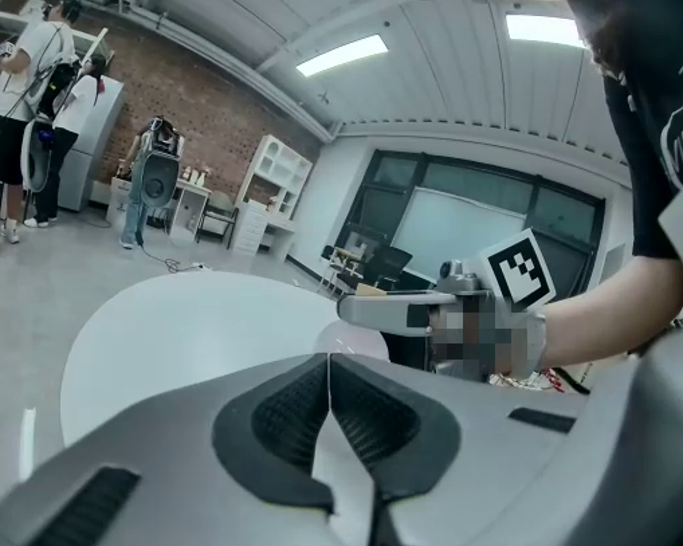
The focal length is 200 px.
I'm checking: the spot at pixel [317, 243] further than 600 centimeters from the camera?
nope
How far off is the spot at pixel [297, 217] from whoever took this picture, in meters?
The camera is 3.768 meters from the spot at pixel [297, 217].
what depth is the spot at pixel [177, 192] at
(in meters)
It's about 2.207 meters away.
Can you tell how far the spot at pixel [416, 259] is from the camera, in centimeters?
About 283.4 centimeters from the camera.
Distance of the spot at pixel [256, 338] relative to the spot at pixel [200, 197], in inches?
Roughly 121.9 inches.
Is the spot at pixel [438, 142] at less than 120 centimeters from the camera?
nope
